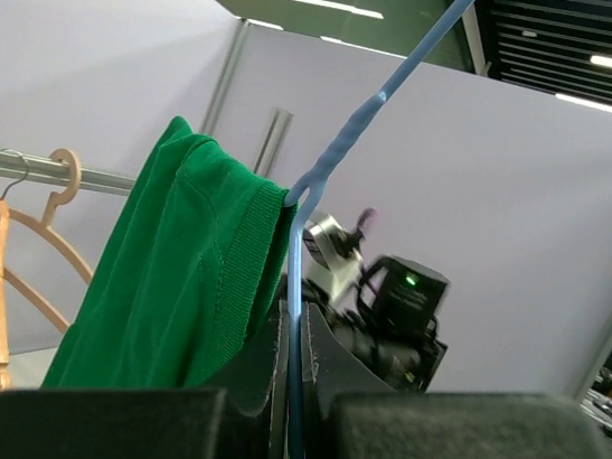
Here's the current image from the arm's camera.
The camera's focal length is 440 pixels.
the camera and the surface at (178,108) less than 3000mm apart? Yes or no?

Yes.

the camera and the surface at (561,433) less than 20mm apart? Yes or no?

No.

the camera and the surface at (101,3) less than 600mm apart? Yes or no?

No.

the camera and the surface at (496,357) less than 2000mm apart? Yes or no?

Yes.

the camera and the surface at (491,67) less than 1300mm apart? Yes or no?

No.

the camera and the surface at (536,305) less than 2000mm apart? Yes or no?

Yes.

